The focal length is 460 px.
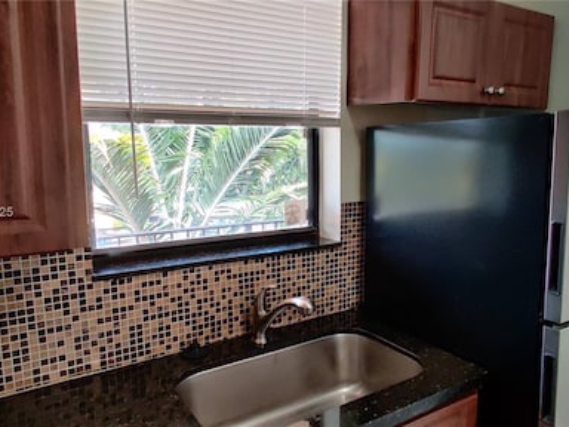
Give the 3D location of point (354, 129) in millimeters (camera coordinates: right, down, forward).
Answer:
(266, -315, 1738)

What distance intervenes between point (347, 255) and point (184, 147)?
2.40 ft

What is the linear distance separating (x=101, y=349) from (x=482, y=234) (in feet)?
3.76

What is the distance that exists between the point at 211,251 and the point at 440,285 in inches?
30.7

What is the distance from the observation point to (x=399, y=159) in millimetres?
1590

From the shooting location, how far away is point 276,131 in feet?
5.70

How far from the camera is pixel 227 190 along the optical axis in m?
1.68

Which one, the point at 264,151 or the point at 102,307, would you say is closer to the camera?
the point at 102,307

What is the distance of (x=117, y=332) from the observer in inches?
53.5

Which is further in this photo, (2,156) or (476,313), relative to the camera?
(476,313)

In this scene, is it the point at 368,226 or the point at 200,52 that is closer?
the point at 200,52

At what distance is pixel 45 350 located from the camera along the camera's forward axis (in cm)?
126

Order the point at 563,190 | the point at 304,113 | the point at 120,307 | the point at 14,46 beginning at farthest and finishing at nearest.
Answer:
the point at 304,113 > the point at 120,307 > the point at 563,190 > the point at 14,46

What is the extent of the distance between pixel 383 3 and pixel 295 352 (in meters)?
1.19

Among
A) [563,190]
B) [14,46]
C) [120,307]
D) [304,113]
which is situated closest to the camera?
[14,46]

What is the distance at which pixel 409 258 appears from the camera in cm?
160

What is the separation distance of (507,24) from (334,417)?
4.74 ft

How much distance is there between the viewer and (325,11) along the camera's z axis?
1602 mm

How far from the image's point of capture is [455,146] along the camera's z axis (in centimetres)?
139

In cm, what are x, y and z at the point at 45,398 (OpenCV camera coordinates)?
(-62, 48, 122)

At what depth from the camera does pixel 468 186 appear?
1.36m

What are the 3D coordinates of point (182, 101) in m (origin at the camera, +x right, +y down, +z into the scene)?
(-0.30, -0.33, 1.38)

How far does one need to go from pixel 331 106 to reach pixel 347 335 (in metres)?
0.82
